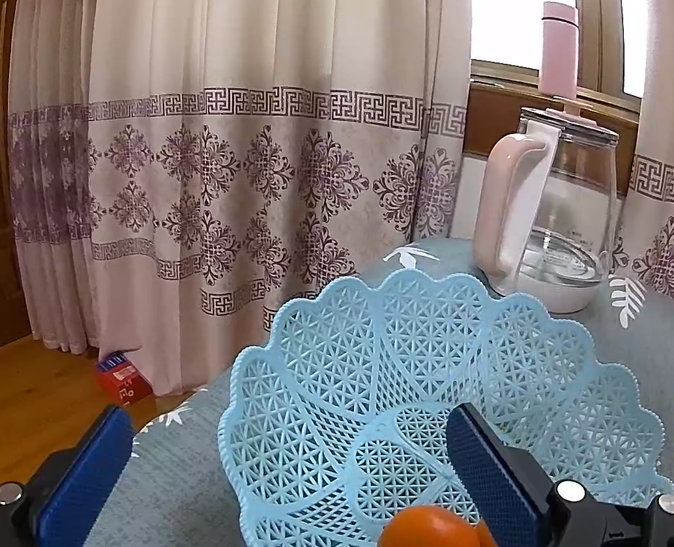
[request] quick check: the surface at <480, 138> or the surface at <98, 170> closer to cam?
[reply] The surface at <480, 138>
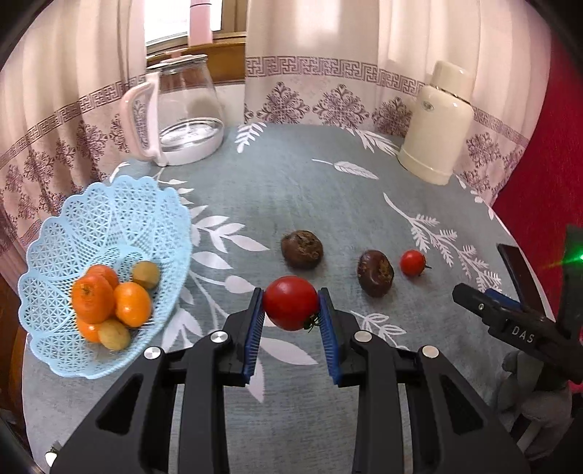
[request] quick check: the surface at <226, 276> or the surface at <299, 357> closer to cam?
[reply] The surface at <299, 357>
